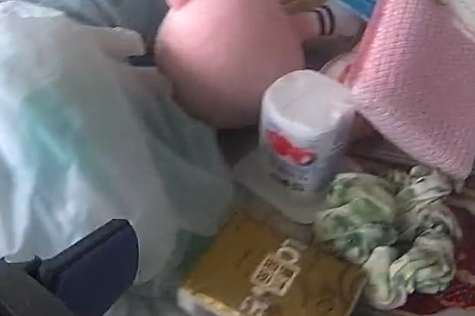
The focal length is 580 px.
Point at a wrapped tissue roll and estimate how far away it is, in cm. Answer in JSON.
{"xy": [306, 129], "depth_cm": 28.5}
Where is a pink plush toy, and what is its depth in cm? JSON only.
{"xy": [221, 45], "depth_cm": 29.6}
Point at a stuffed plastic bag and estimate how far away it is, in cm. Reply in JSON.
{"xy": [7, 137], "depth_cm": 19.8}
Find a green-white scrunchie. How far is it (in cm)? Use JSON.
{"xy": [390, 229], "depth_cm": 28.0}
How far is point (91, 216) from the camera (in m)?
0.19
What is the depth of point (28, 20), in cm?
24.3
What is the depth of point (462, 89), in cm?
32.9
